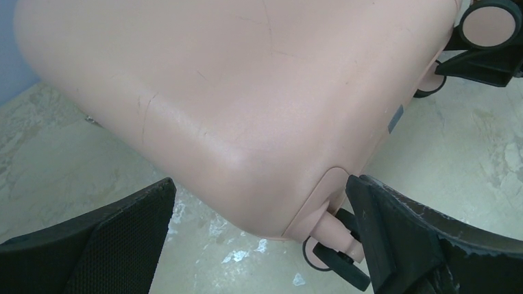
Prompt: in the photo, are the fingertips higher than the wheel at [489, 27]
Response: No.

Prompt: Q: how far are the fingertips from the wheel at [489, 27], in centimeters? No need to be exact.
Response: Looks like 30 cm.

